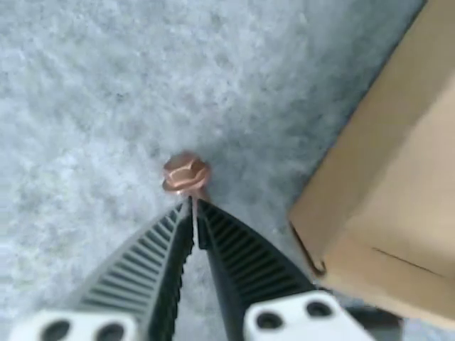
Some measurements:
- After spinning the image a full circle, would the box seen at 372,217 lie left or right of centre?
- right
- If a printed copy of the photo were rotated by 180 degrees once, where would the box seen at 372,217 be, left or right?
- left
